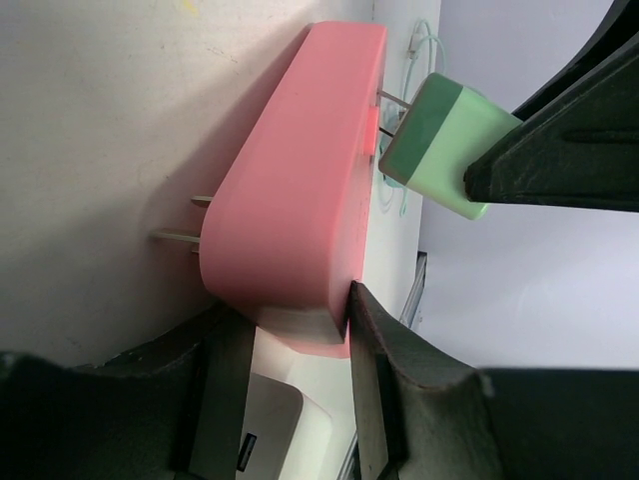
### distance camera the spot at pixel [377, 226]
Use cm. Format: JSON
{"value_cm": 33.4}

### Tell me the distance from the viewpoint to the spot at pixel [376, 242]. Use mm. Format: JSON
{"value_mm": 339}

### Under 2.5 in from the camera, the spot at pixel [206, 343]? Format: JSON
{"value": false}

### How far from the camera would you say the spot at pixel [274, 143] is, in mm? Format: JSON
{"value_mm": 106}

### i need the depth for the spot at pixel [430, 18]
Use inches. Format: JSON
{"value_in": 15.7}

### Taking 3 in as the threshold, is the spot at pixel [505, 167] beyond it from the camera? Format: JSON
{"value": true}

